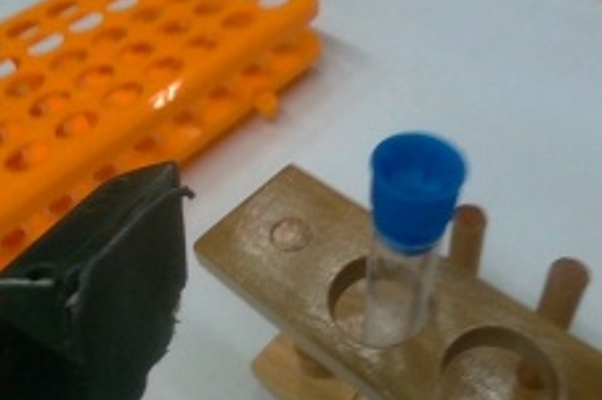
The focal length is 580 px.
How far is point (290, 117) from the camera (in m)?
0.296
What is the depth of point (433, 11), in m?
0.351
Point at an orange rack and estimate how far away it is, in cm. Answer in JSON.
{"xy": [99, 88], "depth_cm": 24.8}
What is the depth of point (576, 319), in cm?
20.9
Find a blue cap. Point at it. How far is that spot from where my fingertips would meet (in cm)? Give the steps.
Where the fingertips would meet: at (394, 199), depth ≈ 11.2 cm
Blue cap: at (417, 165), depth ≈ 10.1 cm
Forward = object depth − fingertip depth = 10.1 − 11.2 = -1.1 cm
Right of the fingertips ≈ 0.3 cm
Down from the fingertips ≈ -0.7 cm
Straight-line distance = √(forward² + right² + down²) = √((-1.1)² + 0.3² + (-0.7)²) = 1.3 cm
